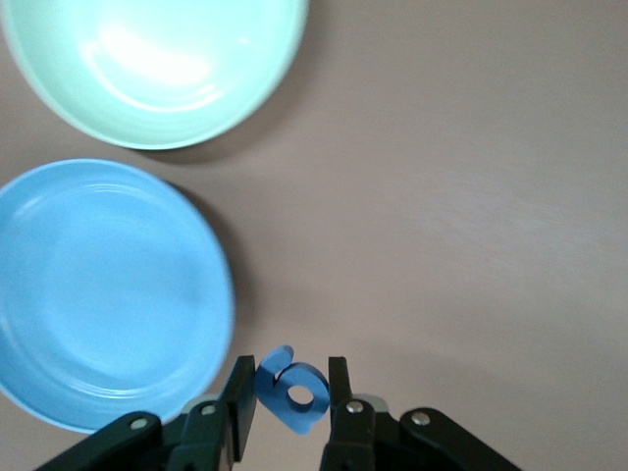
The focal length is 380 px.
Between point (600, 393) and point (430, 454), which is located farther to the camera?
point (600, 393)

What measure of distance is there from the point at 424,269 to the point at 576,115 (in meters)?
0.150

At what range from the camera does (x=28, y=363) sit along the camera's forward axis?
0.294 meters

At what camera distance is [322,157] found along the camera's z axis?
27.4 cm

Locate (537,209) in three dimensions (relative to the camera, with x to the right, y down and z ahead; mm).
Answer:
(158, -20, 270)

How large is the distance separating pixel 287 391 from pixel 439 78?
0.229 m

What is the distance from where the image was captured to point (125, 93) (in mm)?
275

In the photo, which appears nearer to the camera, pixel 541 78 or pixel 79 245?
pixel 541 78

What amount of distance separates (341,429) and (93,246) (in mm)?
259

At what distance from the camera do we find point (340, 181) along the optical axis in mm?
275

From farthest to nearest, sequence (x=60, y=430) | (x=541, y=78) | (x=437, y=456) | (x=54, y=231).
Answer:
(x=60, y=430) → (x=54, y=231) → (x=541, y=78) → (x=437, y=456)

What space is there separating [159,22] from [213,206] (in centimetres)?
13.7

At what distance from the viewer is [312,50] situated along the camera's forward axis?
26.7 cm

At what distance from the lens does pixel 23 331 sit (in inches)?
11.64

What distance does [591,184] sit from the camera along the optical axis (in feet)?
0.872

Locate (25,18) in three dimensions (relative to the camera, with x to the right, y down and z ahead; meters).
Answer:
(-0.207, -0.156, 0.269)

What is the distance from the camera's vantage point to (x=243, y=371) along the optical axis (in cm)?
14.4

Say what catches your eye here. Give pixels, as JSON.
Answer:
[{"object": "blue letter", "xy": [292, 389]}]
